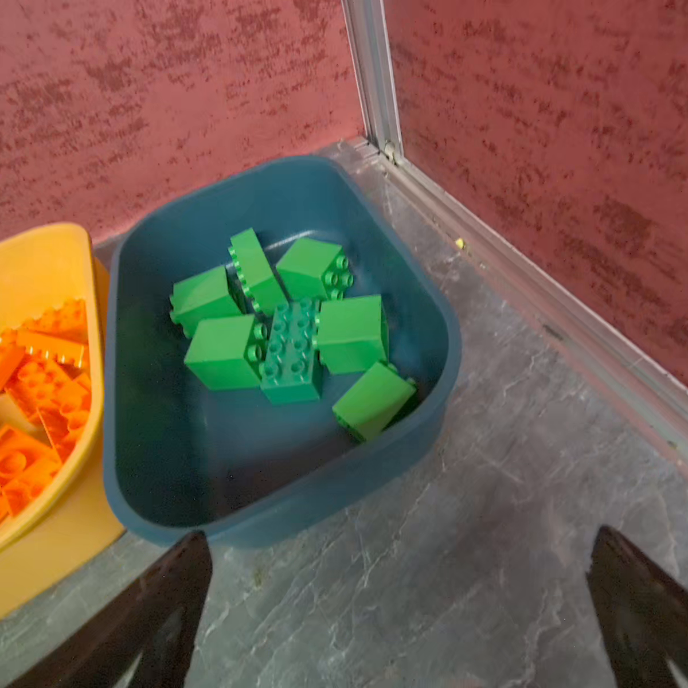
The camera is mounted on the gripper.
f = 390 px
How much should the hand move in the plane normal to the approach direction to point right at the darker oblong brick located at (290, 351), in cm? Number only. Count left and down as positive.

(6.1, 2.9)

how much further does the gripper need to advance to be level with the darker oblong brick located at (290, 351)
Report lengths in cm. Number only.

14.9

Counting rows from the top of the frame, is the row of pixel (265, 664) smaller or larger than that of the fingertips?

larger

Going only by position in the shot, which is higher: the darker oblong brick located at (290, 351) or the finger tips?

the darker oblong brick located at (290, 351)

